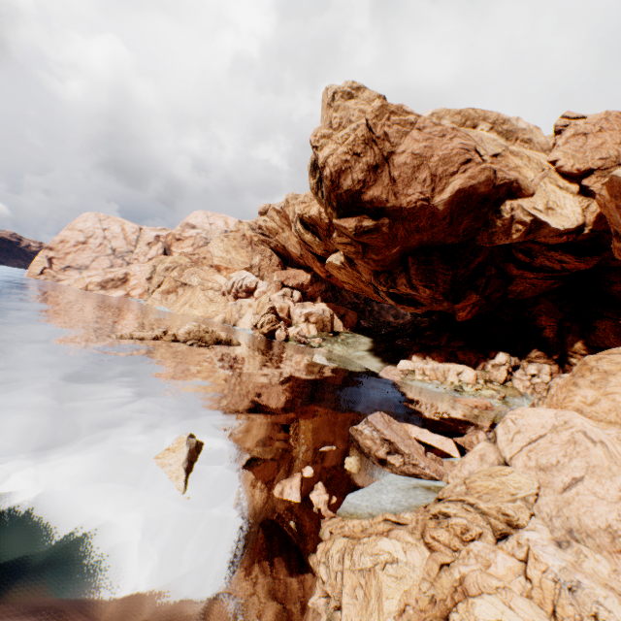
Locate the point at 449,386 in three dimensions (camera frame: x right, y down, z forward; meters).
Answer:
(18.95, 10.36, 42.25)

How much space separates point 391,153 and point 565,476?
113 ft

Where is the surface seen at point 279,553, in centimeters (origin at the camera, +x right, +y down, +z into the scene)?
(-94, 745, 952)

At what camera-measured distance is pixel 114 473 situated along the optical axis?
11688mm

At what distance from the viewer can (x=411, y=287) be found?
141 ft

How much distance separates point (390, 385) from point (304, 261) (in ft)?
147

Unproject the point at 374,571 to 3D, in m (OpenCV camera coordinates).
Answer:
(1.49, 6.11, 7.29)

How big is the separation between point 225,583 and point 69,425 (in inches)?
444

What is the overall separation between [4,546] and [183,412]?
10436mm

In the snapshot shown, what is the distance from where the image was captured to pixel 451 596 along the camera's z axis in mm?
6508

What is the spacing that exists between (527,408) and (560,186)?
125 feet

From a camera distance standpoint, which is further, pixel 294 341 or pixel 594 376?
pixel 294 341

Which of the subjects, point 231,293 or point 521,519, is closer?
point 521,519

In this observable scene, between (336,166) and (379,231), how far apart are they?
30.1 ft

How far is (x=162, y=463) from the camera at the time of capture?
1278 centimetres

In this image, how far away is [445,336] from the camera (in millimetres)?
48406

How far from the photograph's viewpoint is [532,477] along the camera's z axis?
25.8ft

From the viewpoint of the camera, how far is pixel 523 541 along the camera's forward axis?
22.8 ft

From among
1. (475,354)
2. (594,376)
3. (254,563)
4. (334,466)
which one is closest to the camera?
(254,563)

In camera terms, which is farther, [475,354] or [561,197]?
[475,354]

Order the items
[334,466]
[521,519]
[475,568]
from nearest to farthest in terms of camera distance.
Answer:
[475,568], [521,519], [334,466]

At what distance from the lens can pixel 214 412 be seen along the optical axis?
19344 mm

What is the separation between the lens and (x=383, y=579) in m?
6.99
